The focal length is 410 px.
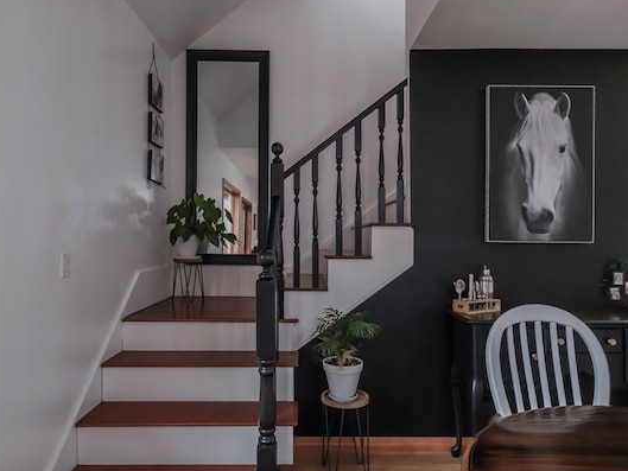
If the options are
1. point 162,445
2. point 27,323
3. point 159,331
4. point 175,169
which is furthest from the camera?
point 175,169

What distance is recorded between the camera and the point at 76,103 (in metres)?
1.95

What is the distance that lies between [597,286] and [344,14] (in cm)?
296

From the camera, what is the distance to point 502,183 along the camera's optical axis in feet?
9.68

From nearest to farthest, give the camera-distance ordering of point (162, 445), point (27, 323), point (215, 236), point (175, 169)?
point (27, 323) < point (162, 445) < point (215, 236) < point (175, 169)

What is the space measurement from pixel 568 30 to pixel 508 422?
2563 millimetres

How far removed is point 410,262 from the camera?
9.28 feet

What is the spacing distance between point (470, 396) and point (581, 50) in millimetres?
2536

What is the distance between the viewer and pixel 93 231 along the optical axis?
82.6 inches

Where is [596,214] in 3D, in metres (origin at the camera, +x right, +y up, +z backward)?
(2.00, 0.15, -3.04)

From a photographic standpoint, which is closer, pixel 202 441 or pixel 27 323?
pixel 27 323

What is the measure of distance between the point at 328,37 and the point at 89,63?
87.0 inches

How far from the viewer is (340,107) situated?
3.65 meters

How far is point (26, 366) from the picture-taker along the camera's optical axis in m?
1.54

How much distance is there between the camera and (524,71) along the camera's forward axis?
303cm

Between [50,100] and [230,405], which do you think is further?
[230,405]

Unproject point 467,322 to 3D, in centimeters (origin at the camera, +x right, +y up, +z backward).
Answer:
(91, -52, -249)

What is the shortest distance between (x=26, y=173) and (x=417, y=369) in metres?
2.55

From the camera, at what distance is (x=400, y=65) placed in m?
3.69

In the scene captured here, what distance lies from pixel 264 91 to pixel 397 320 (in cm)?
223

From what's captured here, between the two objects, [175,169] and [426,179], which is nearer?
[426,179]

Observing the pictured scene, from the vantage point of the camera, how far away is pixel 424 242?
2.97 meters

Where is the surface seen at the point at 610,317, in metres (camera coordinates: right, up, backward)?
(1.78, -0.50, -2.58)
